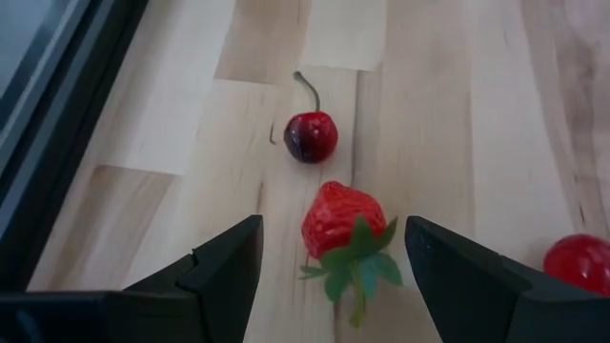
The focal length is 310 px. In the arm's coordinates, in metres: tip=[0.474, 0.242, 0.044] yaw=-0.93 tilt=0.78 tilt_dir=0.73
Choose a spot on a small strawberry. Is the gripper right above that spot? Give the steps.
Small strawberry: at (346, 232)
Spot straight below the gripper: (336, 228)
Gap right in the picture ≈ 0.003 m
Gap up in the picture ≈ -0.003 m
Picture right, in the arm's axes = (cos(yaw), sin(yaw)) = (cos(-0.93), sin(-0.93)) = (0.598, -0.802)
Picture up, in the arm's axes = (-sin(yaw), cos(yaw)) = (0.802, 0.598)
Move = gap right × picture right + gap up × picture up = 0.003 × (0.598, -0.802) + (-0.003) × (0.802, 0.598) = (-0.001, -0.004) m
New position = tip + move = (0.474, 0.242) + (-0.001, -0.004) = (0.473, 0.238) m
Length of the move = √((-0.001)² + (-0.004)²) = 0.004 m
Lined up (within 0.02 m)? 0.004 < 0.02, so yes
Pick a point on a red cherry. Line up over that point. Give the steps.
Red cherry: at (577, 258)
Spot straight below the gripper: (336, 228)
Gap right in the picture ≈ 0.084 m
Gap up in the picture ≈ -0.011 m
Picture right, in the arm's axes = (cos(yaw), sin(yaw)) = (cos(-0.93), sin(-0.93)) = (0.598, -0.802)
Picture up, in the arm's axes = (-sin(yaw), cos(yaw)) = (0.802, 0.598)
Move = gap right × picture right + gap up × picture up = 0.084 × (0.598, -0.802) + (-0.011) × (0.802, 0.598) = (0.041, -0.074) m
New position = tip + move = (0.474, 0.242) + (0.041, -0.074) = (0.515, 0.168) m
Length of the move = √(0.041² + (-0.074)²) = 0.085 m
Already lined up (within 0.02 m)? 0.085 ≥ 0.02, so no
